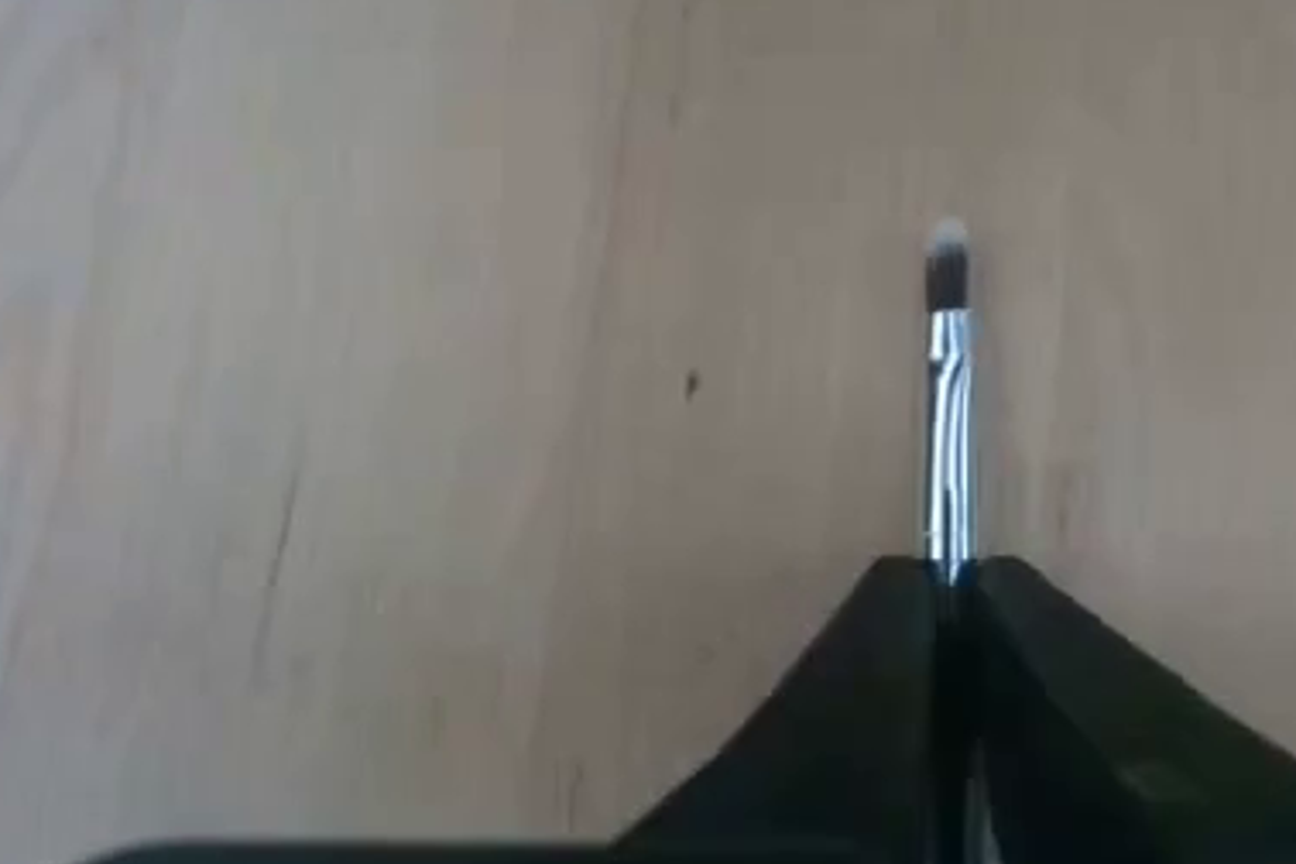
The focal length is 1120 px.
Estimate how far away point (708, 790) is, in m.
0.06
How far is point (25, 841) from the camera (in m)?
0.10
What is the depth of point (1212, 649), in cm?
9.7
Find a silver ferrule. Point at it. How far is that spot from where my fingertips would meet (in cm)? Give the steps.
Where the fingertips would meet: pixel (926, 623), depth ≈ 10.9 cm
Silver ferrule: pixel (951, 516), depth ≈ 10.0 cm
Forward = object depth − fingertip depth = 10.0 − 10.9 = -0.9 cm
Right of the fingertips ≈ 0.1 cm
Down from the fingertips ≈ -1.1 cm
Total distance = √(forward² + right² + down²) = √((-0.9)² + 0.1² + (-1.1)²) = 1.4 cm
